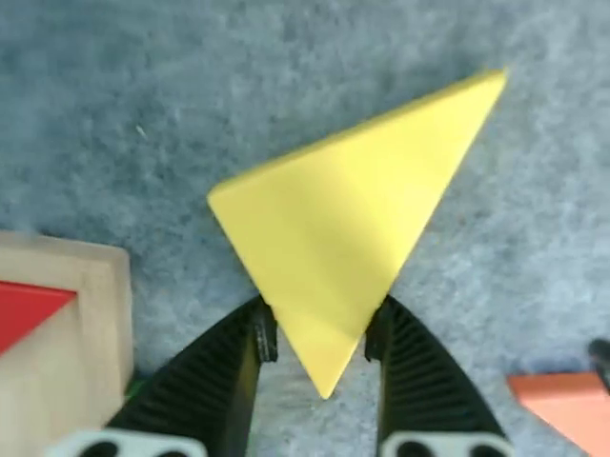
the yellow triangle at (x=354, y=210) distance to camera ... 10.0 centimeters
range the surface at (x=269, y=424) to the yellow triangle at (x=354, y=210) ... 8.4 centimeters
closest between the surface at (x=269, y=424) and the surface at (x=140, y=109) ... the surface at (x=140, y=109)
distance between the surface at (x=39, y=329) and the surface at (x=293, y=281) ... 7.6 centimeters
